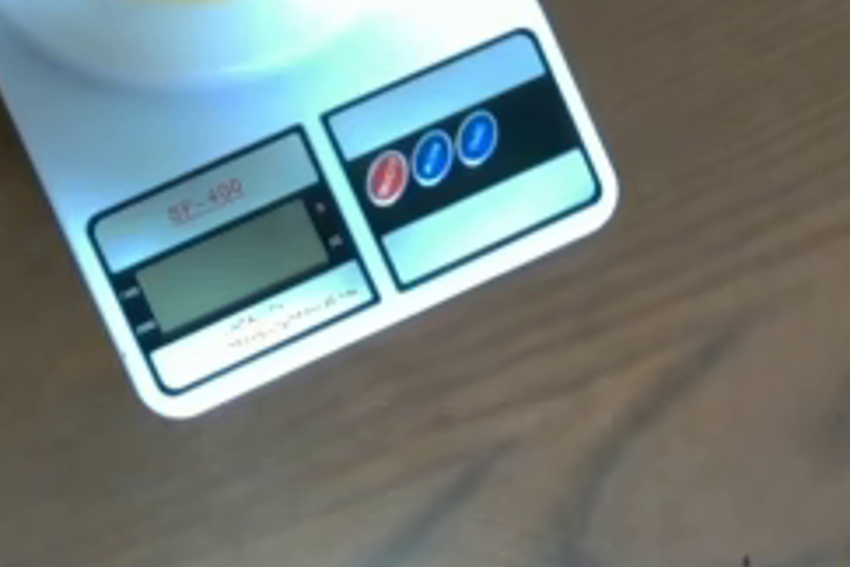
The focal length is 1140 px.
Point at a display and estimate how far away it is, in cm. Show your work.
Location: (264, 250)
Edges: (152, 303), (317, 227)
Apparent span = sqrt((317 - 152)**2 + (303 - 227)**2) = 182 px
Physical span ~ 5.2 cm
Depth = focal length * physical span / apparent span = 1140 * 5.2 / 182 = 32.6 cm
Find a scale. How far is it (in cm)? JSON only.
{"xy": [313, 138], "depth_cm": 32.6}
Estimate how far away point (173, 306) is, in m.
0.322
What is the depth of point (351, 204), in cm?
32.7
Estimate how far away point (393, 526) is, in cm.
33.6
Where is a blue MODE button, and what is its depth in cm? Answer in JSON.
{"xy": [480, 134], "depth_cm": 32.8}
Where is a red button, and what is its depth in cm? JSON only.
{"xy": [390, 173], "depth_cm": 32.7}
